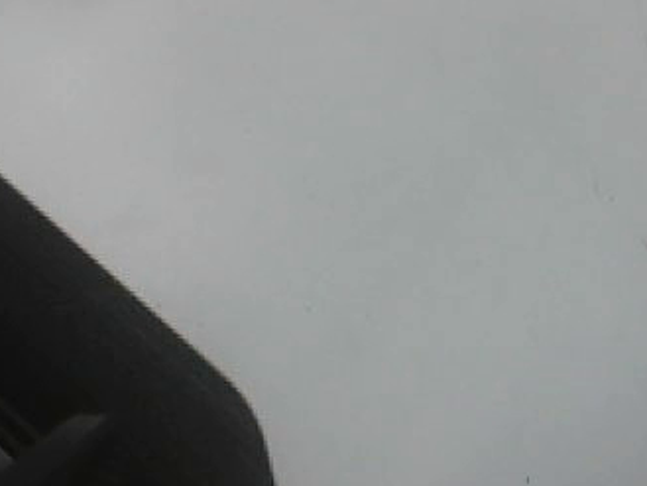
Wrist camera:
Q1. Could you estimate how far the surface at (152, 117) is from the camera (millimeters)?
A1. 370 mm

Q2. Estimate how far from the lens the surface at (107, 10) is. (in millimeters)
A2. 376 mm

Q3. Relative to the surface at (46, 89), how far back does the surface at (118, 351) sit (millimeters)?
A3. 693 mm

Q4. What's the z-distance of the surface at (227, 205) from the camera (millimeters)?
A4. 364 mm

